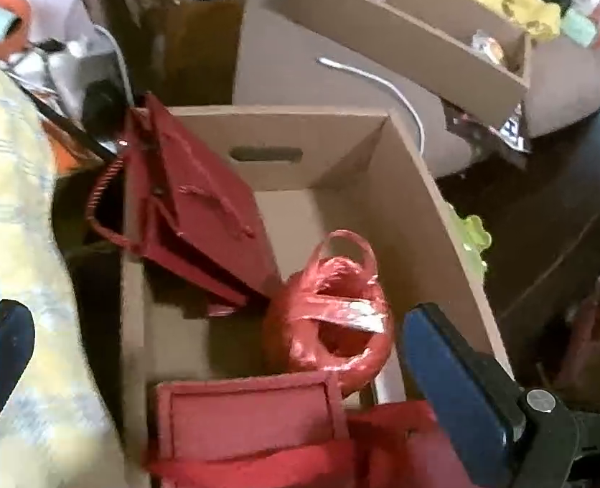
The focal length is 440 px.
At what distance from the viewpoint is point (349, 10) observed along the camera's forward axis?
563mm

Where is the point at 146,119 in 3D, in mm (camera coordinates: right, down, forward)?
(-113, -92, 306)

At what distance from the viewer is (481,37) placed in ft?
2.143

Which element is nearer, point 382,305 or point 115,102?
point 382,305

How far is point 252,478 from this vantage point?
7.48 inches

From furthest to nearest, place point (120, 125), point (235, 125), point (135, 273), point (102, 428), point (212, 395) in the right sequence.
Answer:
point (120, 125)
point (235, 125)
point (135, 273)
point (212, 395)
point (102, 428)

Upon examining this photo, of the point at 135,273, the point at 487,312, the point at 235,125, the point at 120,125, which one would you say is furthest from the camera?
the point at 120,125

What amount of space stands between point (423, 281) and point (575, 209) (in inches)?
45.79

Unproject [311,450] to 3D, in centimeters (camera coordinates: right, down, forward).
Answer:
(0.9, 10.4, 20.6)

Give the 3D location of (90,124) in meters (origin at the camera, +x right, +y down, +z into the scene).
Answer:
(-0.224, -0.126, 0.424)

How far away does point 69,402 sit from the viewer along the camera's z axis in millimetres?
141

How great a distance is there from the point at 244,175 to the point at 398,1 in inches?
20.22

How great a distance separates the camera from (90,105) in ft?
1.345

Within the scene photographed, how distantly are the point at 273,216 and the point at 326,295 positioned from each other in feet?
0.466

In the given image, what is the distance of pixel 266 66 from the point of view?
54.3cm

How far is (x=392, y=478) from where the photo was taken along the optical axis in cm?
21.8

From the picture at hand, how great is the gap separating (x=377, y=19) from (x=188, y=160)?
41.2cm

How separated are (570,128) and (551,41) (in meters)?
0.732

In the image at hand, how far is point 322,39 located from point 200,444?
0.575 meters

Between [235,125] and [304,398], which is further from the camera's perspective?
[235,125]

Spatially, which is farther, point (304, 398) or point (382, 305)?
point (382, 305)

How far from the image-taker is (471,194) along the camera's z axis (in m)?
1.118

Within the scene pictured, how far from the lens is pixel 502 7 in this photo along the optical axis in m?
0.704
